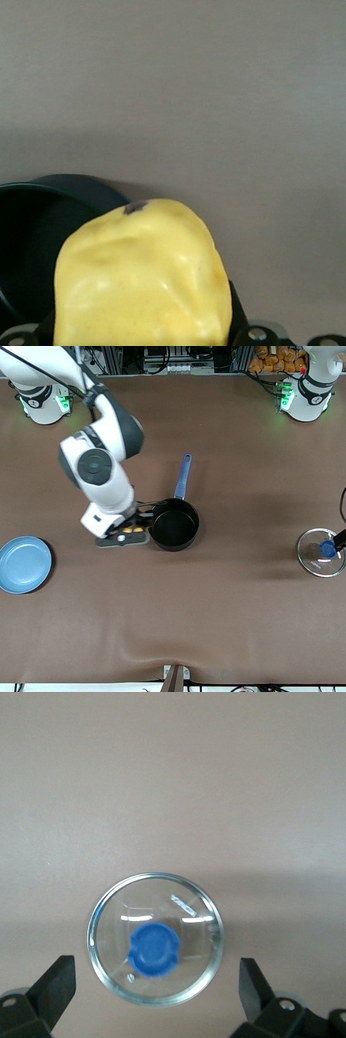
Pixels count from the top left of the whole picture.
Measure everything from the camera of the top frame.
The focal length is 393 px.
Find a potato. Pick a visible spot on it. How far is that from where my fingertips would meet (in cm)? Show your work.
Where the fingertips would meet: pixel (151, 299), depth ≈ 16.4 cm
Potato: pixel (141, 300), depth ≈ 11.9 cm
Forward = object depth − fingertip depth = 11.9 − 16.4 = -4.5 cm
Right of the fingertips ≈ 0.0 cm
Down from the fingertips ≈ -1.6 cm
Distance = √(forward² + right² + down²) = √((-4.5)² + 0.0² + (-1.6)²) = 4.8 cm
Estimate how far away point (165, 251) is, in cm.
12.4
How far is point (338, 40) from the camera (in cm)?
32.4
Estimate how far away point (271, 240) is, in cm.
34.3
